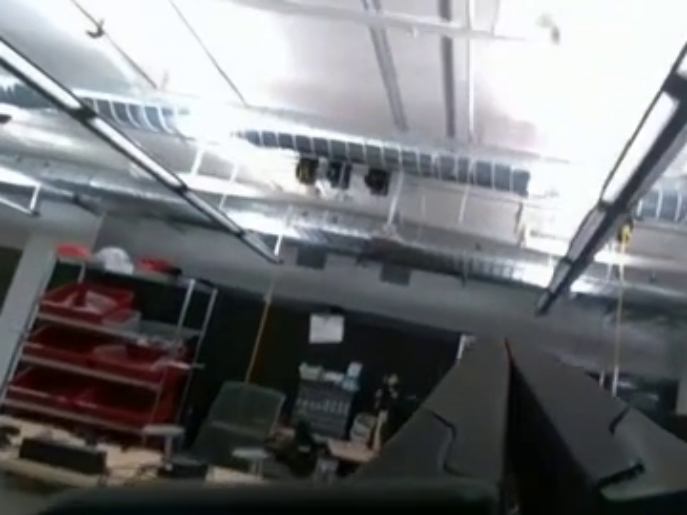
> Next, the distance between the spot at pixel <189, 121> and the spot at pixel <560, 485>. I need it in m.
4.9m
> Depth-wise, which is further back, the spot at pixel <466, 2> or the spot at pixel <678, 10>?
the spot at pixel <466, 2>
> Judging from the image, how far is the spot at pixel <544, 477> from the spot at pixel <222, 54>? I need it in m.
4.3m
